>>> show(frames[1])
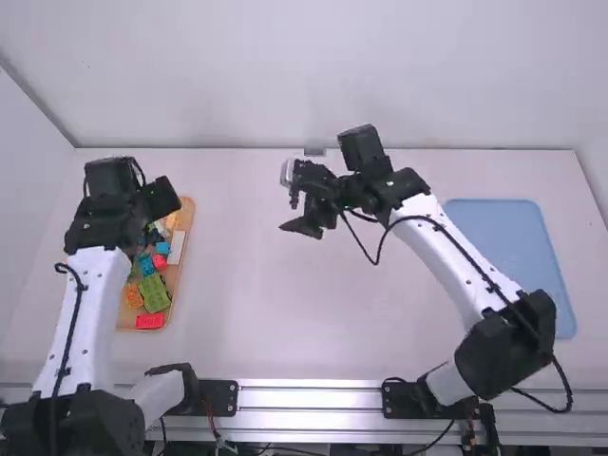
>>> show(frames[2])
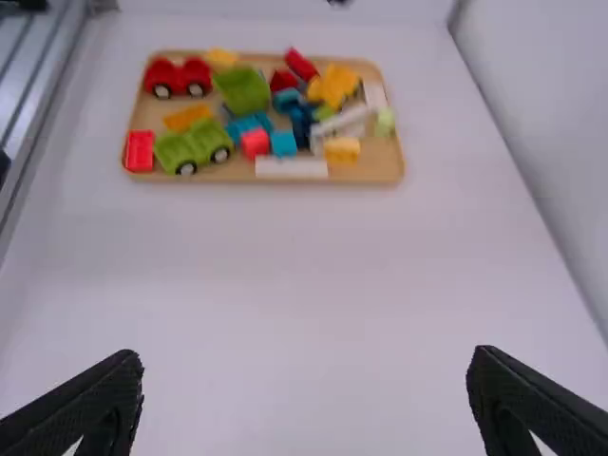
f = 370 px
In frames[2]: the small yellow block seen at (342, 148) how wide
Best guess: 0.048 meters.
